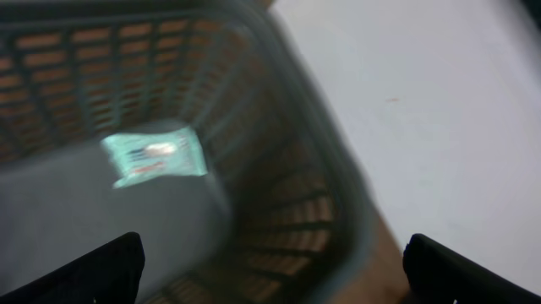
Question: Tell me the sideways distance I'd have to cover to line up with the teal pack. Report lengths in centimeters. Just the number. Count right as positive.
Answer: -17.9

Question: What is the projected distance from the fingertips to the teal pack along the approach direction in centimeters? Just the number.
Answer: 28.3

